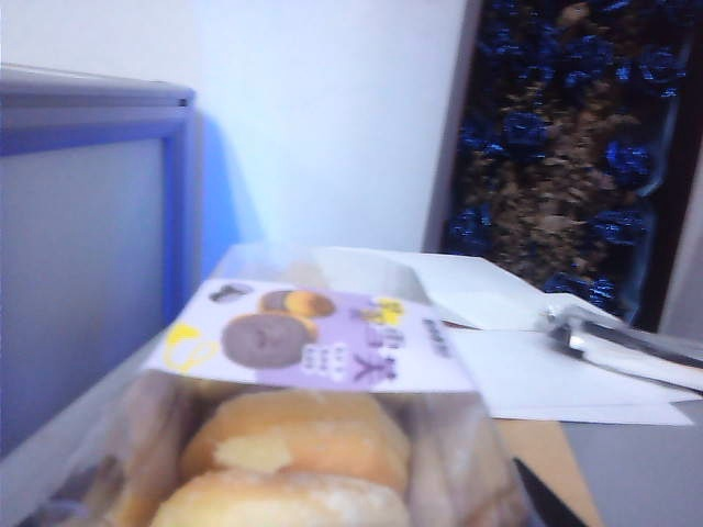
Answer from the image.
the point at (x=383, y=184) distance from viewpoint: 607mm
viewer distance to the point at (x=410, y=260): 375mm
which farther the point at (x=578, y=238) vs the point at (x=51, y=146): The point at (x=578, y=238)
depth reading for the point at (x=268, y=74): 588mm
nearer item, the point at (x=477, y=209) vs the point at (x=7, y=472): The point at (x=7, y=472)
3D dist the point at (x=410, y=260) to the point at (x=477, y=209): 133mm
